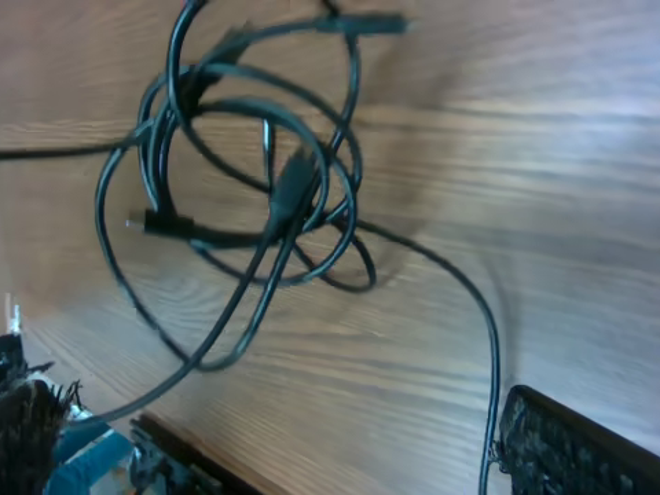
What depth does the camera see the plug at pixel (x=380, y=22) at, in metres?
About 0.289 m.
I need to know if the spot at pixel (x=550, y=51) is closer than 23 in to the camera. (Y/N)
Y.
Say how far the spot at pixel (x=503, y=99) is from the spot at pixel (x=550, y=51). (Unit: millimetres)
Roughly 31 mm in a straight line.
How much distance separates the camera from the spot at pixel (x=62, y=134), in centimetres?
56.2 cm or so.
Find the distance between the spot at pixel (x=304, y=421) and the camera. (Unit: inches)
It's about 15.4 in away.
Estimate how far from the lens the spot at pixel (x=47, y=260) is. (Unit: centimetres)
I'd say 65.6 cm.
